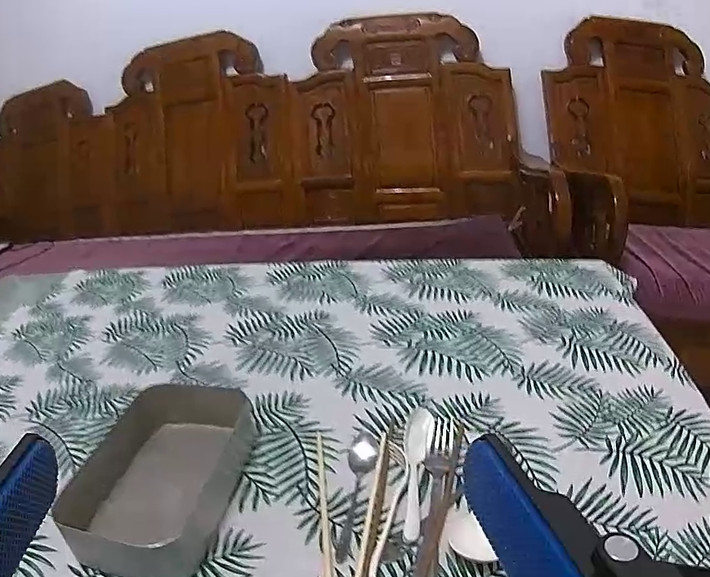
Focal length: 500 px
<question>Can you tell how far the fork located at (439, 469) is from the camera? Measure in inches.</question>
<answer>I'd estimate 17.3 in.</answer>
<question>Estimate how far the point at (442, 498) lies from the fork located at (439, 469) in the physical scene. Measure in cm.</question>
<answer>About 3.8 cm.</answer>
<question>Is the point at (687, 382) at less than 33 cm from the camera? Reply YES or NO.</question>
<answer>NO.</answer>
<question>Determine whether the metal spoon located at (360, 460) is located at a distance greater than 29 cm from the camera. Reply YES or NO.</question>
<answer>YES.</answer>
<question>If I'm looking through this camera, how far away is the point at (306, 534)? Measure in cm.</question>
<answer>37.9 cm, roughly.</answer>
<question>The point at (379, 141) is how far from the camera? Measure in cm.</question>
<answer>It's roughly 151.6 cm from the lens.</answer>
